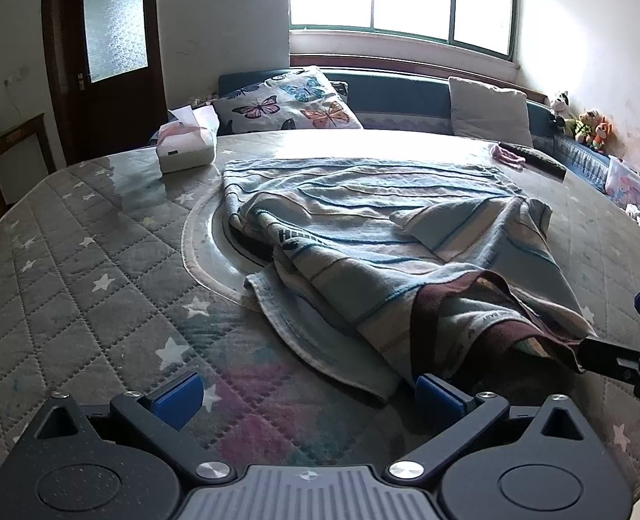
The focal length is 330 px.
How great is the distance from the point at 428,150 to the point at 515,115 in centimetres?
175.3

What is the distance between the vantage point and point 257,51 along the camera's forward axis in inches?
65.69

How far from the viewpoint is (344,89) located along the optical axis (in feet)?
5.544

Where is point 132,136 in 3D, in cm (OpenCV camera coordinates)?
(-127.8, -89.5, 190.5)

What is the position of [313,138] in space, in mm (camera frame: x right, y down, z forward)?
(-11, -221, 570)

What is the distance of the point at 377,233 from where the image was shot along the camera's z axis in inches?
12.32

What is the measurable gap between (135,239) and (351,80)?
177.7 cm

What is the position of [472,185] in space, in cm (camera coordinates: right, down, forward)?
(21.1, -10.7, 41.8)

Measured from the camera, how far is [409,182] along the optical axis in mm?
417

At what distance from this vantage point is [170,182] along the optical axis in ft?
1.376

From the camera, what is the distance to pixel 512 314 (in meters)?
0.153

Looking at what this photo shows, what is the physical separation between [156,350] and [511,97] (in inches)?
91.42

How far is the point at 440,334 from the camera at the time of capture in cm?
16.1

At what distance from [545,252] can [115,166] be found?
646mm

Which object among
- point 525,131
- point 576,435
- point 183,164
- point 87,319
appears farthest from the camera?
point 525,131

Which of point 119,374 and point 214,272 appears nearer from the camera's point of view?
point 119,374

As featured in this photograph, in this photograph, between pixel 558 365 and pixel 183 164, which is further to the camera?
pixel 183 164

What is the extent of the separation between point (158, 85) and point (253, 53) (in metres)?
0.619

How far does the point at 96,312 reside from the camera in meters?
0.219

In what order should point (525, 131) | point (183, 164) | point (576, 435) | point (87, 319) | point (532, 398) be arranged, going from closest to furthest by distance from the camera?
1. point (576, 435)
2. point (532, 398)
3. point (87, 319)
4. point (183, 164)
5. point (525, 131)

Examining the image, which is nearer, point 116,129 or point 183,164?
point 183,164

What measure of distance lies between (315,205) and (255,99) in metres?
1.391

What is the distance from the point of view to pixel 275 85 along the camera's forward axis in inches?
59.67
